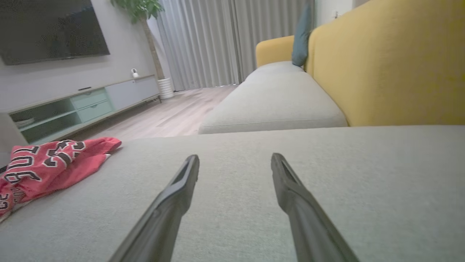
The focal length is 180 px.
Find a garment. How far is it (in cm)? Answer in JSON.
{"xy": [49, 166], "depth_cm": 34.3}
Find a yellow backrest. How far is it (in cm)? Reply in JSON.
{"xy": [385, 64], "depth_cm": 44.0}
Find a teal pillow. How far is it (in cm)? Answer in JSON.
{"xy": [304, 26], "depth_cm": 158.0}
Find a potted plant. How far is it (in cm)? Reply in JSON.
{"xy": [142, 9], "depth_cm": 290.6}
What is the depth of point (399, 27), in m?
0.398
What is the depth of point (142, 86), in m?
2.792
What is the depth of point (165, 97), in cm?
346.7
